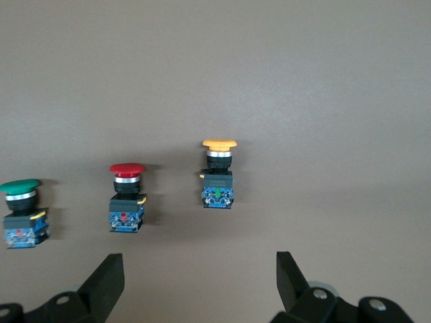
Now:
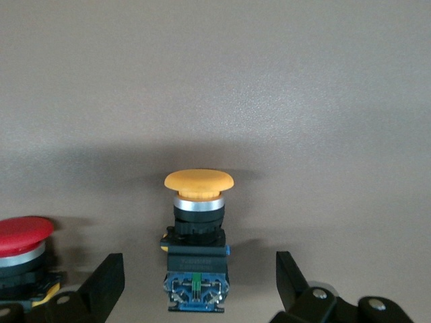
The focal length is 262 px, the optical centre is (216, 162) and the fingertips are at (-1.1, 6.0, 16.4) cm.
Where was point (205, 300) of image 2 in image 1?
[221, 202]
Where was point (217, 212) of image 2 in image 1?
[228, 158]
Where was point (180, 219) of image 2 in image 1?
[210, 160]
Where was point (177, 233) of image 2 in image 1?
[208, 167]
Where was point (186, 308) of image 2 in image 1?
[212, 206]
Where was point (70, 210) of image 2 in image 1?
[150, 161]
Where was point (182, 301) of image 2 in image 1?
[210, 202]
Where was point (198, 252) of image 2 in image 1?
[219, 177]
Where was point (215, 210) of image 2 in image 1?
[227, 157]
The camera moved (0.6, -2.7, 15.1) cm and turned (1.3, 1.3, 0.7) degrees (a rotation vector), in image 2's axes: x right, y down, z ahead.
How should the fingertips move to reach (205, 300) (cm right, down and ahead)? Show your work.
In image 1: (221, 202)
Lens distortion: small
With the camera's turn undone = (221, 202) rotated by (-1.3, -1.3, -0.7) degrees = (216, 208)
Disparity in y = 208 - 300 = -92 px
Pixels from centre = 208 - 162 = 46 px
Depth = (focal length * move down - pixels from centre * move ahead) / disparity = (262 * (-2.7) - 46 * 15.1) / (-92) = (-707.4 - 694.6) / (-92) = -1402 / (-92) = 15.2 cm
Right of the camera = (x - centre x) * depth / focal length = (205 - 216) * 15.2 / 262 = -0.6 cm
Down from the camera = (y - centre y) * depth / focal length = (300 - 162) * 15.2 / 262 = 8.0 cm
Offset = (right, down, depth) - fingertips = (-0.6, 8.0, 15.2) - (-1.1, 6.0, 16.4) = (0.5, 2.0, -1.2) cm
If I closed now, would that point be between the fingertips? no
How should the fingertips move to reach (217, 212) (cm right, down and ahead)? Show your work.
In image 1: (228, 158)
Lens distortion: small
With the camera's turn undone = (228, 158) rotated by (-1.3, -1.3, -0.7) degrees = (222, 164)
Disparity in y = 164 - 212 = -48 px
Pixels from centre = 164 - 162 = 2 px
Depth = (focal length * move down - pixels from centre * move ahead) / disparity = (262 * (-2.7) - 2 * 15.1) / (-48) = (-707.4 - 30.2) / (-48) = -737.6 / (-48) = 15.4 cm
Right of the camera = (x - centre x) * depth / focal length = (217 - 216) * 15.4 / 262 = 0.1 cm
Down from the camera = (y - centre y) * depth / focal length = (212 - 162) * 15.4 / 262 = 2.9 cm
Offset = (right, down, depth) - fingertips = (0.1, 2.9, 15.4) - (-1.1, 6.0, 16.4) = (1.2, -3.1, -1.0) cm
If I closed now, would that point be between the fingertips? no
